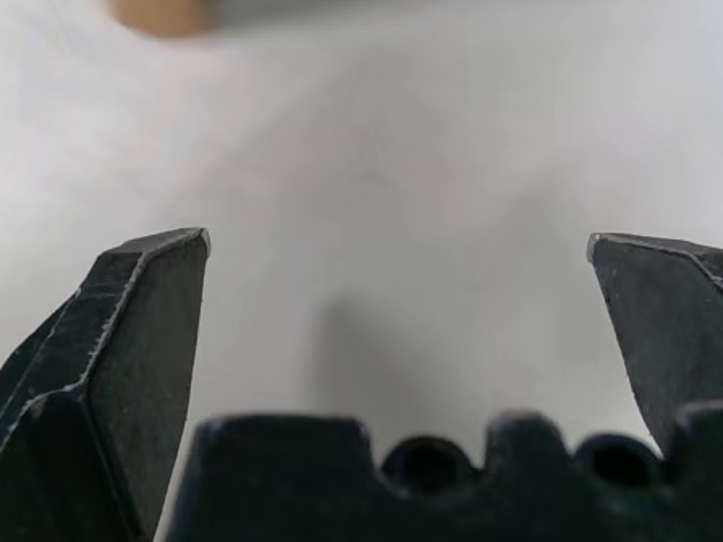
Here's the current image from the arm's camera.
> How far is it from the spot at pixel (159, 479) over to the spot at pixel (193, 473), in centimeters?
About 2.5 centimeters
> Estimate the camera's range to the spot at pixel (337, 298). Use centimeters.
About 13.3 centimeters
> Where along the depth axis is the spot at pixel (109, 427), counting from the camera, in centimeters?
About 6.2 centimeters
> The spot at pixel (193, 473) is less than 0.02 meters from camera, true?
No
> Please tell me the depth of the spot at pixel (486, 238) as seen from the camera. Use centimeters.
About 13.5 centimeters
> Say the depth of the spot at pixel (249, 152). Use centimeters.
About 15.0 centimeters
